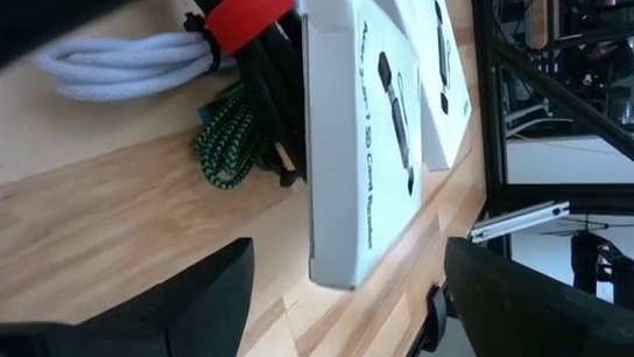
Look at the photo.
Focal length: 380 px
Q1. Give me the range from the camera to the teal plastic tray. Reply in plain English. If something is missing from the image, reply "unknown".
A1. unknown

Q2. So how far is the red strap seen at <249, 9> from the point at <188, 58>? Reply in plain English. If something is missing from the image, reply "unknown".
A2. A string stretched from the red strap seen at <249, 9> to the point at <188, 58> would measure 25 millimeters.

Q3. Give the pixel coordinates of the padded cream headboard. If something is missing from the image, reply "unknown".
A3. unknown

